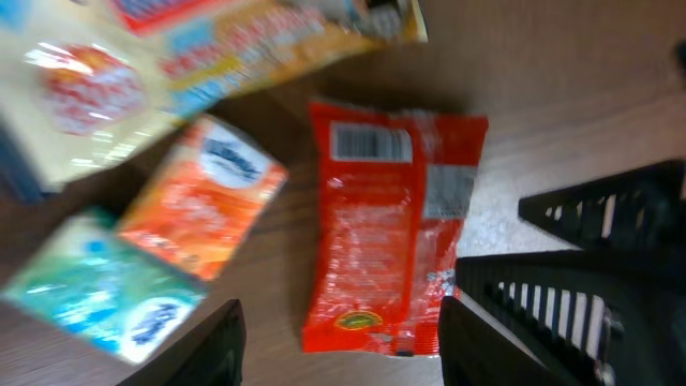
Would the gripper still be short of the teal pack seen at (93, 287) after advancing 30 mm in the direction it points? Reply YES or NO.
YES
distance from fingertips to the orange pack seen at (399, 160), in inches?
4.5
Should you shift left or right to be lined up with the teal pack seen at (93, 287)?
left
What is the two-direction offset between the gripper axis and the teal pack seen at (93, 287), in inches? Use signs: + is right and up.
-4.8, -1.8
